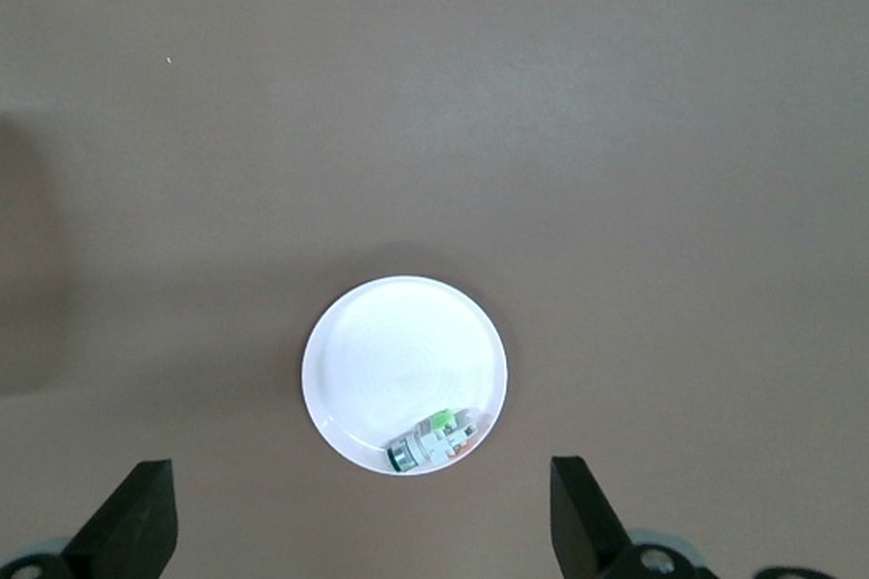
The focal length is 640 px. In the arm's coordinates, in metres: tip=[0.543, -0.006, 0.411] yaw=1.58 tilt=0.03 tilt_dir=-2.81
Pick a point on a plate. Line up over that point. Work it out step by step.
Plate: pixel (401, 360)
Going straight down, the gripper lands at: (392, 263)
Gap right in the image ~ 0.007 m
Gap up in the image ~ -0.089 m
Image right, in the arm's axes = (cos(yaw), sin(yaw)) = (cos(1.58), sin(1.58)) = (-0.009, 1.000)
Image up, in the arm's axes = (-sin(yaw), cos(yaw)) = (-1.000, -0.009)
Move = gap right * image right + gap up * image up = 0.007 * (-0.009, 1.000) + (-0.089) * (-1.000, -0.009) = (0.089, 0.008) m
Goal = tip + move = (0.543, -0.006) + (0.089, 0.008) = (0.632, 0.002) m
Distance to move = sqrt(0.089**2 + 0.008**2) = 0.089 m
Lined up before the move (within 0.02 m)? 0.089 >= 0.02, so no
